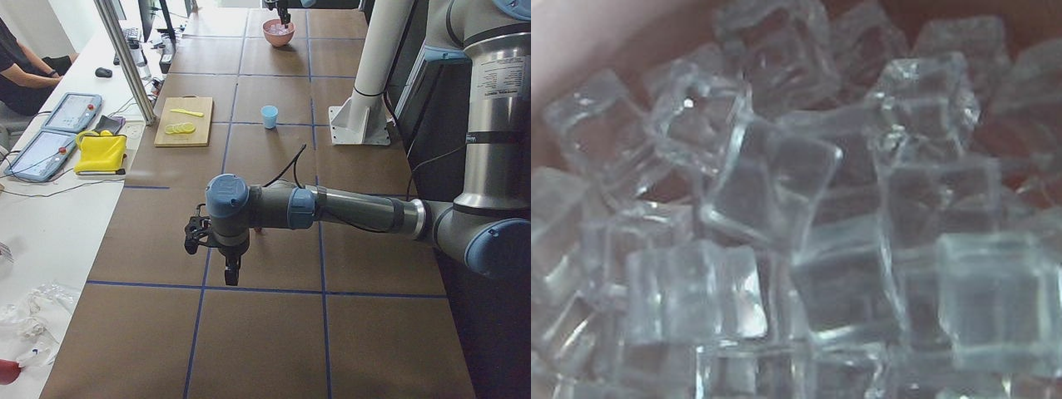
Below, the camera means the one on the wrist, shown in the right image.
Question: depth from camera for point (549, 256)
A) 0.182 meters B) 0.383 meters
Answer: A)

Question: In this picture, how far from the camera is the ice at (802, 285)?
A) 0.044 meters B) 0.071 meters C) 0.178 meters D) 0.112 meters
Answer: C)

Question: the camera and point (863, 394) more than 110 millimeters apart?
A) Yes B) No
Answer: A)

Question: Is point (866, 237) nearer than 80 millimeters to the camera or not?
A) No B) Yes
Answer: A)

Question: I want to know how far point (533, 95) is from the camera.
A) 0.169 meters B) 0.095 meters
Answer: A)

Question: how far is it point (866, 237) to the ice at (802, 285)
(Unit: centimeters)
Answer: 1.7 centimeters

